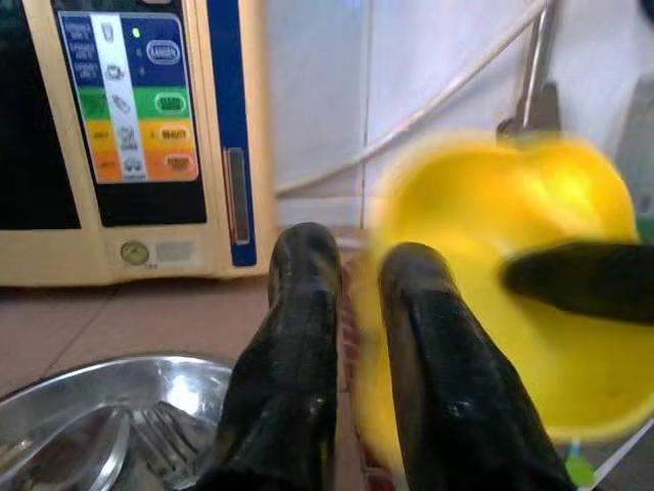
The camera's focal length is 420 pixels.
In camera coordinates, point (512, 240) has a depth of 16.9 centimetres.
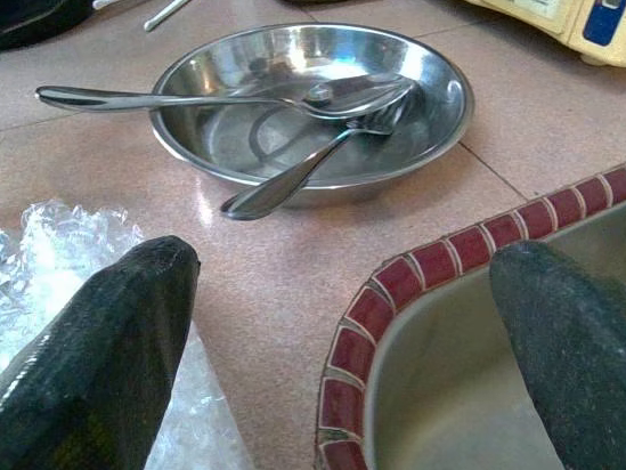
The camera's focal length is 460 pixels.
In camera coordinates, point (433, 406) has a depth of 27.6 centimetres.
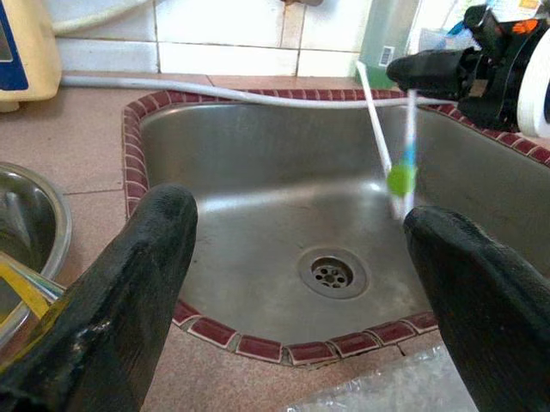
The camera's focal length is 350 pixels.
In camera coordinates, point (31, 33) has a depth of 24.5 centimetres.
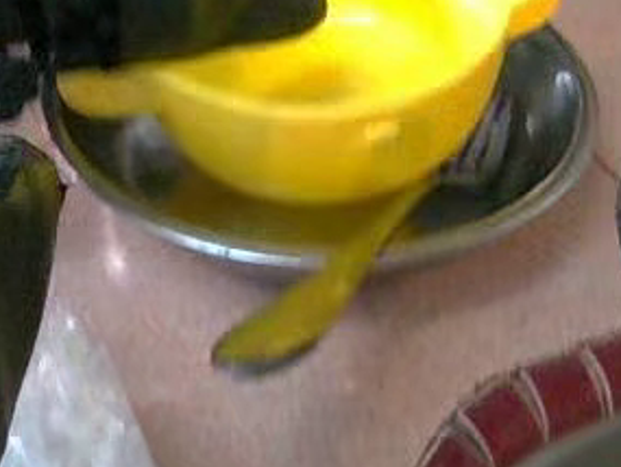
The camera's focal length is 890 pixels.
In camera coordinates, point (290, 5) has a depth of 23.2 centimetres.
